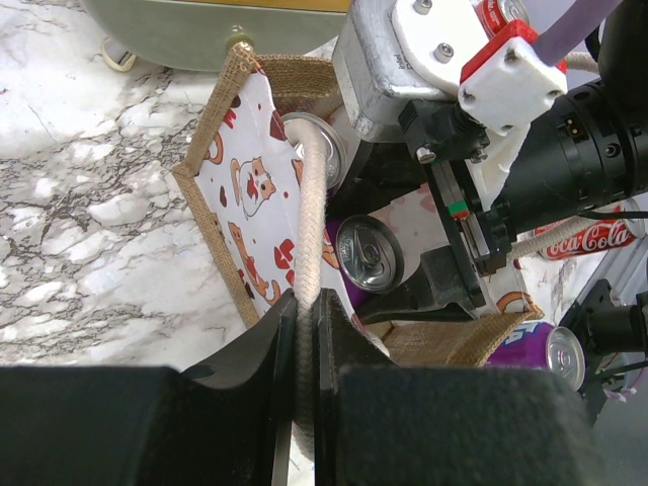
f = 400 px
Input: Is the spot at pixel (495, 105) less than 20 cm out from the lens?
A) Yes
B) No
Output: A) Yes
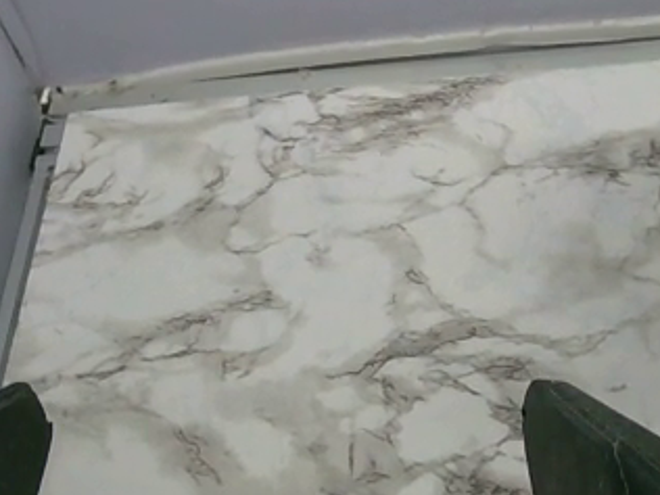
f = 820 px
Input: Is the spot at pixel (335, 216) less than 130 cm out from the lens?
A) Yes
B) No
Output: A) Yes
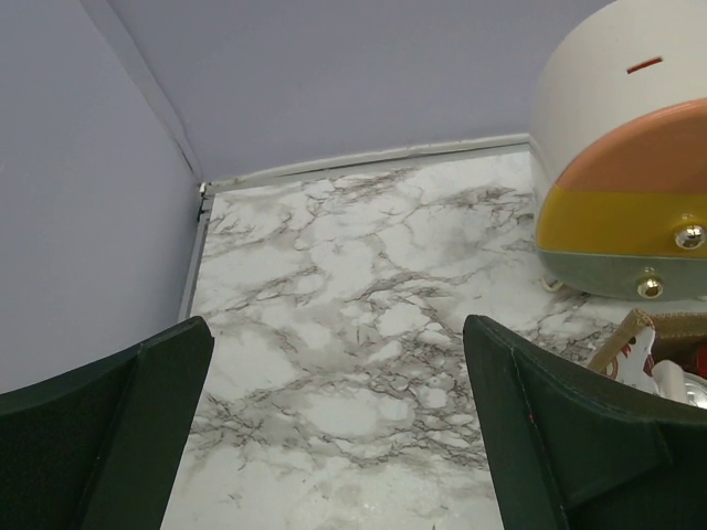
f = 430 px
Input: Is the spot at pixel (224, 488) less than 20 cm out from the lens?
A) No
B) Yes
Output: A) No
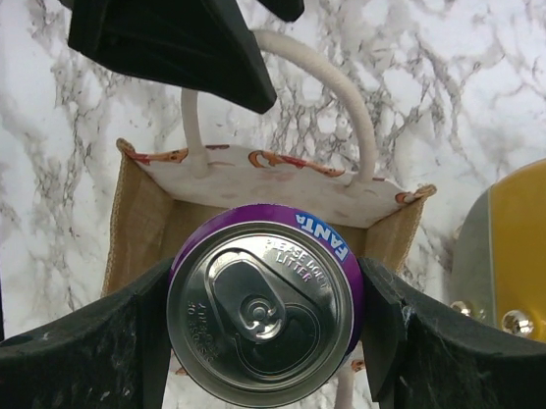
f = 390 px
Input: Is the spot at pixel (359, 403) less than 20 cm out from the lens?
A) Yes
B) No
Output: B) No
